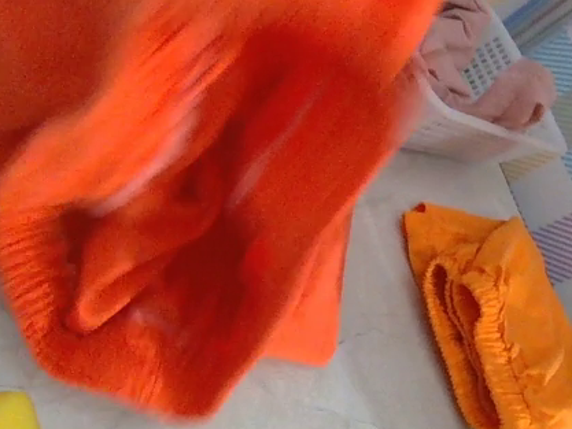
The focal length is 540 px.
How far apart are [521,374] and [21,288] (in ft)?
1.396

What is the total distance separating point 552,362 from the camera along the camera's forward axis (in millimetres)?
515

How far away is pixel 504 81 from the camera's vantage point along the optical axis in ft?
1.853

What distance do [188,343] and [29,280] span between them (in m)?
0.082

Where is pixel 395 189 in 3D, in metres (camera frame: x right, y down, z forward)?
(0.119, -0.027, 0.583)

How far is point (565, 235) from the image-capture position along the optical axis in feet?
2.542

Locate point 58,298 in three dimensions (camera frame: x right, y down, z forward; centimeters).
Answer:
(-10.7, 3.9, 25.6)

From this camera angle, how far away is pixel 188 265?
0.911 ft

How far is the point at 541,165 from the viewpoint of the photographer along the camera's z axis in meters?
0.818

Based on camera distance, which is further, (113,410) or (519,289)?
(519,289)

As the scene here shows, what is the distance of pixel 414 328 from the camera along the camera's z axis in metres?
0.491

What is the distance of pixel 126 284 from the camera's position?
0.263 m

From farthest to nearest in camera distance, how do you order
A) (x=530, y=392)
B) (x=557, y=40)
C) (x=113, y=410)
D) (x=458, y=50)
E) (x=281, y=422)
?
(x=557, y=40) → (x=458, y=50) → (x=530, y=392) → (x=281, y=422) → (x=113, y=410)

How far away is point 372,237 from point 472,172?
29.4 centimetres

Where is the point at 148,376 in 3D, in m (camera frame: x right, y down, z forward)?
(-0.067, 0.080, 0.266)

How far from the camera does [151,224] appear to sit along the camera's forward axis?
0.258 metres

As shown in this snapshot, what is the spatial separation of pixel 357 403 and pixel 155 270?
0.209 m

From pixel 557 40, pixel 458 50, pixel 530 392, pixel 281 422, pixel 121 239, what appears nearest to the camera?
pixel 121 239

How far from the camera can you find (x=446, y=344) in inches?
19.03

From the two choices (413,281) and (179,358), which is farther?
(413,281)

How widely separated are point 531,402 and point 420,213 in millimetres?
211

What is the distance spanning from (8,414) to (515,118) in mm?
576
